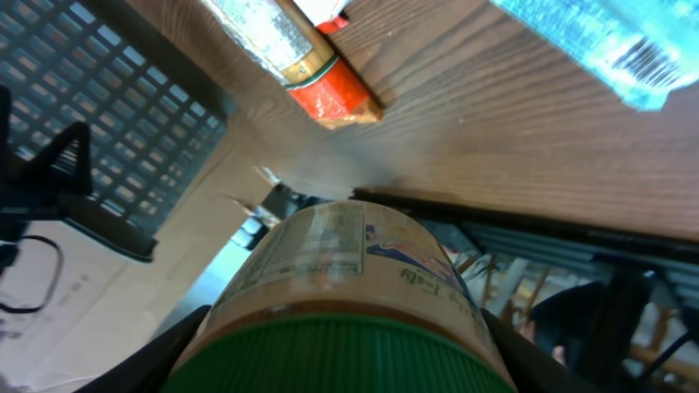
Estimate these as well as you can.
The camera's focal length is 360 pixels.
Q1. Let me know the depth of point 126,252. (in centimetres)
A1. 48.9 cm

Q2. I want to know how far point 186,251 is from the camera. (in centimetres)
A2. 87.7 cm

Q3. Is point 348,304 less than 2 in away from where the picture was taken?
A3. no

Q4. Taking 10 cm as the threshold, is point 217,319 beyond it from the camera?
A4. no

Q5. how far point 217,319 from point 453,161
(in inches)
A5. 10.9 in

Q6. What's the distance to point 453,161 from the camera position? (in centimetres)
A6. 31.3 cm

